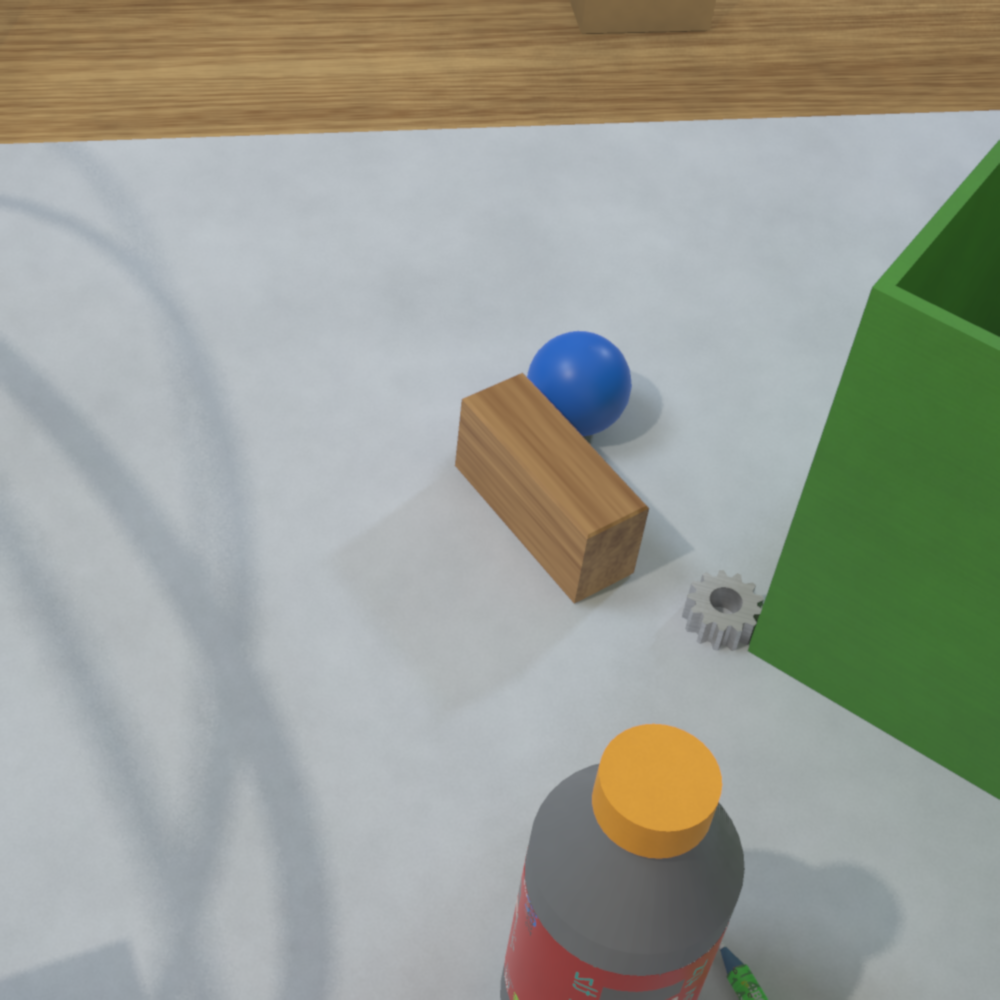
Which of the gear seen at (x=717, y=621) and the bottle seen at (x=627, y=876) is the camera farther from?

the gear

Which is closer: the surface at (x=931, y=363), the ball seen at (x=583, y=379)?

the surface at (x=931, y=363)

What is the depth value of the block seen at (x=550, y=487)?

0.577 meters

